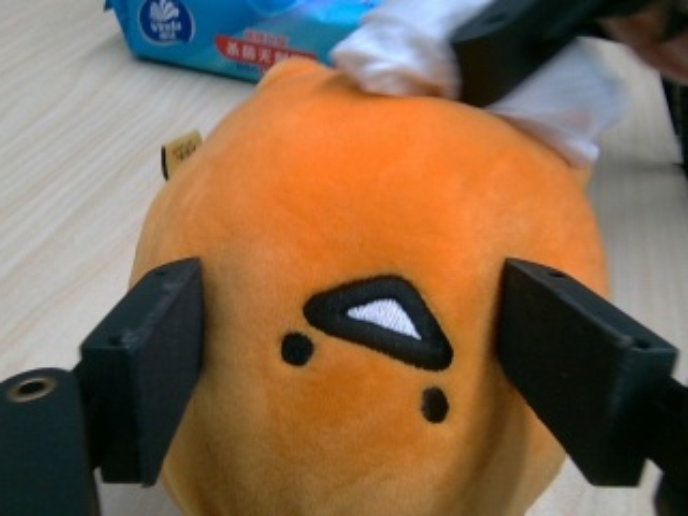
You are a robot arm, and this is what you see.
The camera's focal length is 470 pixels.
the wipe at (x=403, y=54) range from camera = 11.0 centimetres.
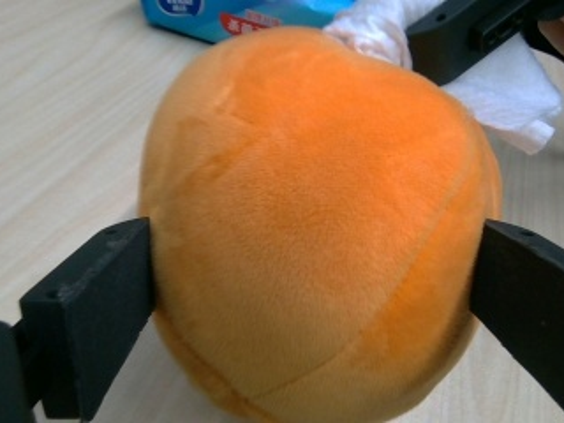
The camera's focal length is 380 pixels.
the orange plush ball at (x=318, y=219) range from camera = 7.5 centimetres.
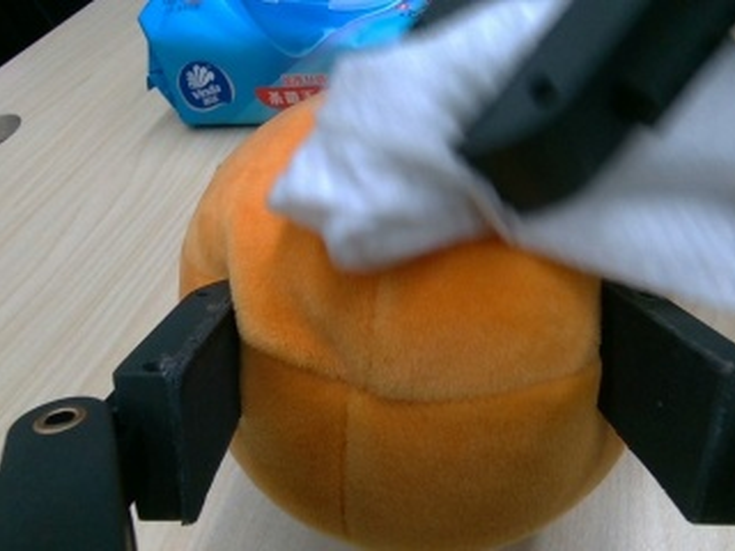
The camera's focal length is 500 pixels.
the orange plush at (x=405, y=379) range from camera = 7.4 centimetres.
